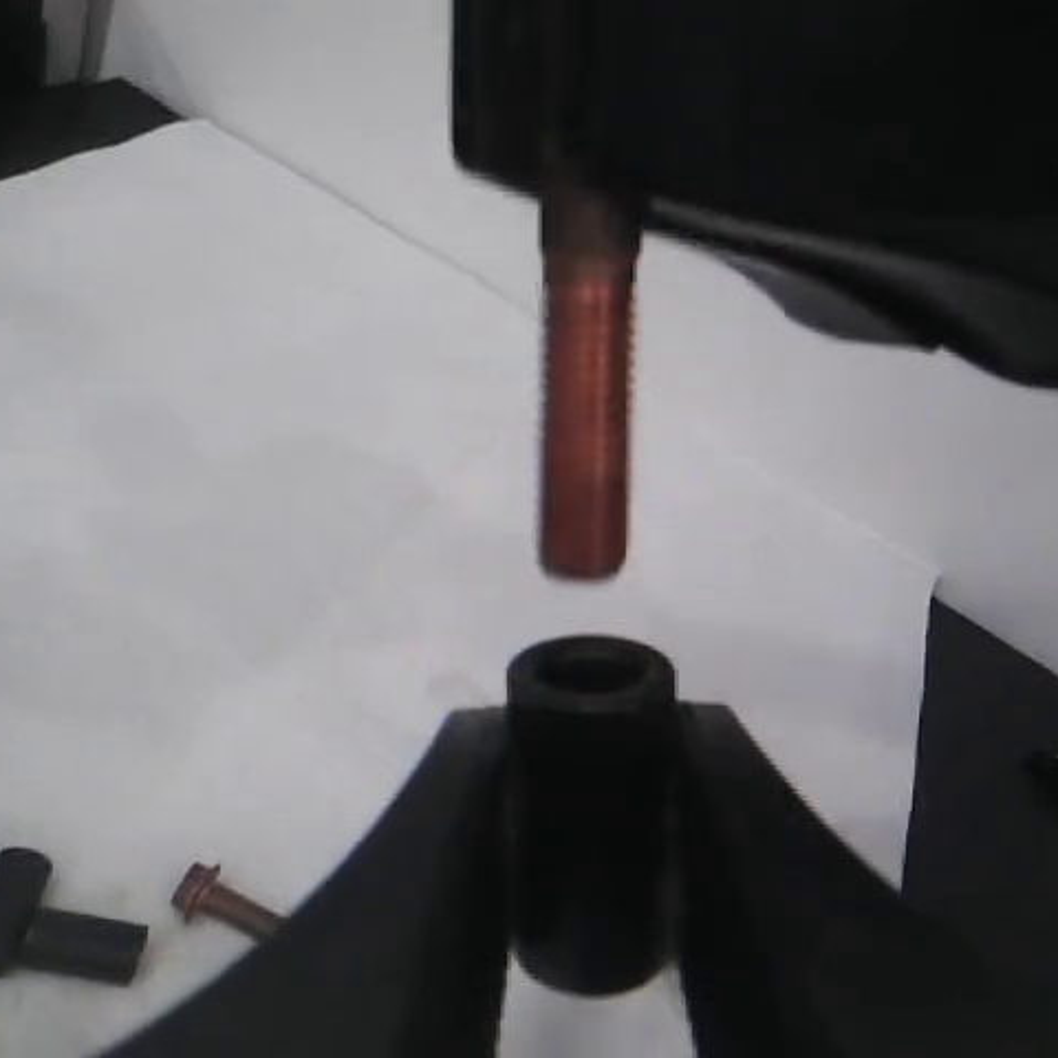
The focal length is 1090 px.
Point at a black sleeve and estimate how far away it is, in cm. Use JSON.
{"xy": [589, 862], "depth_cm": 10.3}
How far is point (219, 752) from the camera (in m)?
0.406
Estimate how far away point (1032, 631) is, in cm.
66.3
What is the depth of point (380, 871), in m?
0.083
